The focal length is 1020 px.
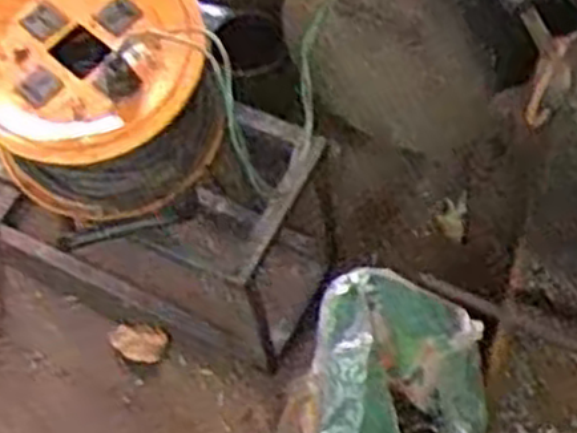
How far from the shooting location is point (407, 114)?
1.451 meters

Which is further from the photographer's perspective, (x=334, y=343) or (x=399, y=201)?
(x=399, y=201)

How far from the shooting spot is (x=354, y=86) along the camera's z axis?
55.36 inches

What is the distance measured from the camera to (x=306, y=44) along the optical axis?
130.7 cm

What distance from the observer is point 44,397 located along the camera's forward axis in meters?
1.485

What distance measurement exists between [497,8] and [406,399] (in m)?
0.527

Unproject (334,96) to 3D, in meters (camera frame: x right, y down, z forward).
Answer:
(0.063, -0.165, 1.415)

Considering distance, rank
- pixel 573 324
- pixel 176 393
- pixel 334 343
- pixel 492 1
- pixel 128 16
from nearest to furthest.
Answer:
pixel 334 343 < pixel 573 324 < pixel 128 16 < pixel 492 1 < pixel 176 393

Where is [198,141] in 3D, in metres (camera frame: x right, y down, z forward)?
(-0.100, -0.084, 1.156)

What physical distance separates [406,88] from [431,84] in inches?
1.39

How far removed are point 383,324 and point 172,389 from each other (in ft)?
1.614

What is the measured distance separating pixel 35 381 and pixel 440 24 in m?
0.766

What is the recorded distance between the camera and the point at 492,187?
154.4cm

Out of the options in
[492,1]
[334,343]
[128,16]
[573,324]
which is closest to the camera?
[334,343]

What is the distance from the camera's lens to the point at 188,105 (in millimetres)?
1100

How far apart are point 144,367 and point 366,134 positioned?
465 millimetres

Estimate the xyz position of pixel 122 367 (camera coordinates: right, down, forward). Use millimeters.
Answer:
(-238, 218, 1467)

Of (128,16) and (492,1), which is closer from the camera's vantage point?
(128,16)

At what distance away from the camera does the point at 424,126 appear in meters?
1.465

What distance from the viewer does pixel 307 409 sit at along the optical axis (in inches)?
44.27

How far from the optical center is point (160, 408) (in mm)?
1450

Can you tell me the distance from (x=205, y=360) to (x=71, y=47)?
0.501m
